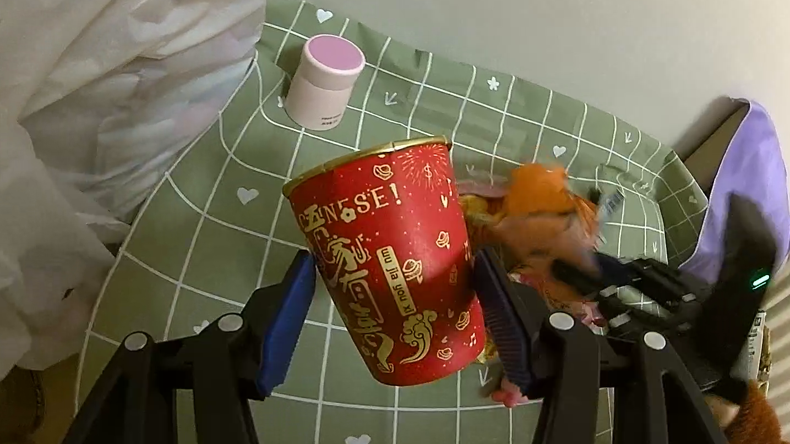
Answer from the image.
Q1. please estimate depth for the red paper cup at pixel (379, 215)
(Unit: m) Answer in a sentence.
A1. The red paper cup at pixel (379, 215) is at a depth of 0.104 metres.

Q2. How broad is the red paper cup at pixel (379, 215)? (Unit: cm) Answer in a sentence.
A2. Edge to edge, the red paper cup at pixel (379, 215) spans 5.2 centimetres.

